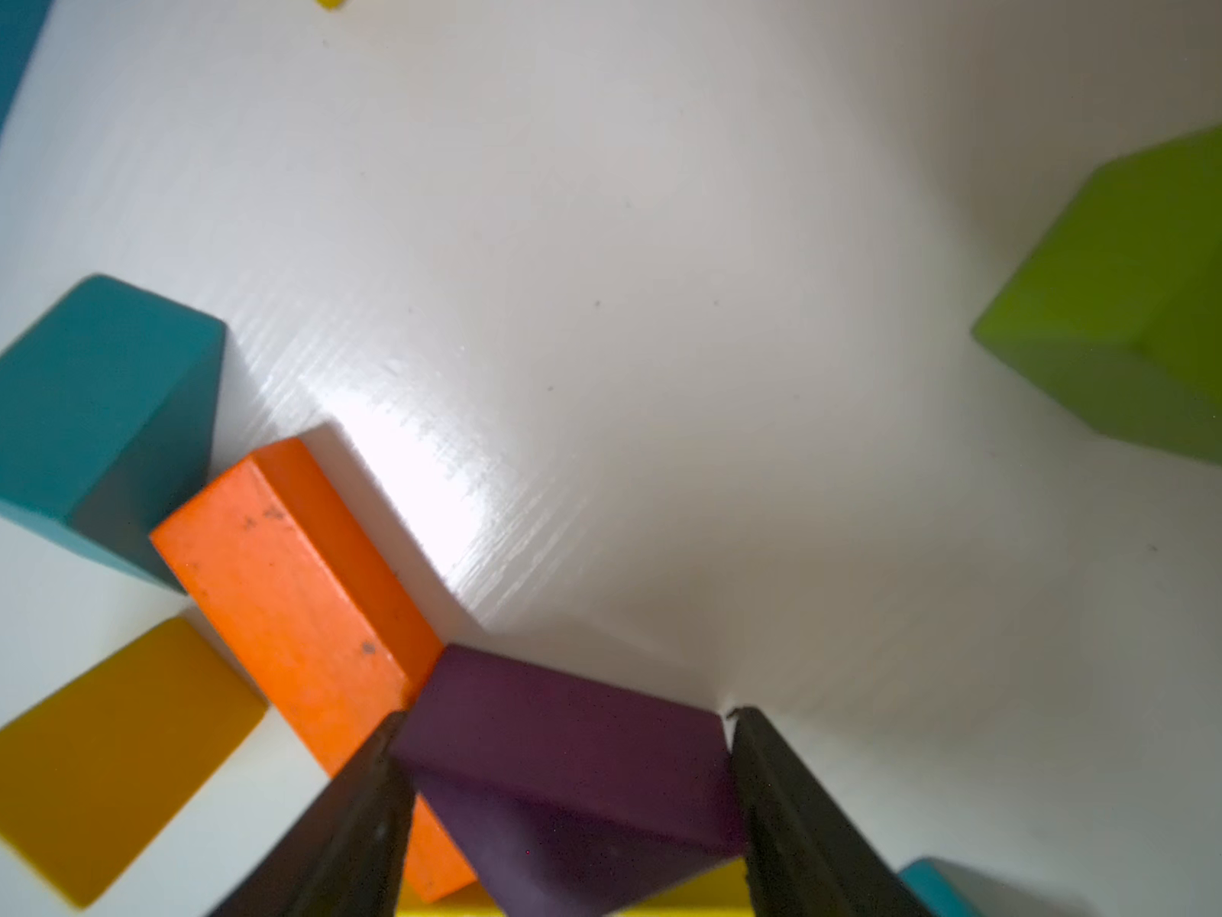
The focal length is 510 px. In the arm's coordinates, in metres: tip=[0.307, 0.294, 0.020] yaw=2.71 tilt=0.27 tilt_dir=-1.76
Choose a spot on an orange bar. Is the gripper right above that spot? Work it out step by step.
Orange bar: at (267, 549)
Where the gripper would land: (567, 742)
Offset right in the picture ≈ -0.055 m
Offset up in the picture ≈ 0.033 m
Picture right, in the arm's axes = (cos(yaw), sin(yaw)) = (cos(2.71), sin(2.71)) = (-0.908, 0.418)
Picture up, in the arm's axes = (-sin(yaw), cos(yaw)) = (-0.418, -0.908)
Move = offset right * picture right + offset up * picture up = -0.055 * (-0.908, 0.418) + 0.033 * (-0.418, -0.908) = (0.036, -0.053) m
Goal = tip + move = (0.307, 0.294) + (0.036, -0.053) = (0.343, 0.241) m
Distance to move = sqrt(0.036^2 + (-0.053)^2) = 0.064 m
Lined up (within 0.02 m)? 0.064 >= 0.02, so no
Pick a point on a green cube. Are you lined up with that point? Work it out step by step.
Green cube: at (1138, 316)
Where the gripper would land: (567, 742)
Offset right in the picture ≈ 0.068 m
Offset up in the picture ≈ 0.071 m
Picture right, in the arm's axes = (cos(yaw), sin(yaw)) = (cos(2.71), sin(2.71)) = (-0.908, 0.418)
Picture up, in the arm's axes = (-sin(yaw), cos(yaw)) = (-0.418, -0.908)
Move = offset right * picture right + offset up * picture up = 0.068 * (-0.908, 0.418) + 0.071 * (-0.418, -0.908) = (-0.091, -0.036) m
Goal = tip + move = (0.307, 0.294) + (-0.091, -0.036) = (0.216, 0.258) m
Distance to move = sqrt((-0.091)^2 + (-0.036)^2) = 0.098 m
Lined up (within 0.02 m)? 0.098 >= 0.02, so no
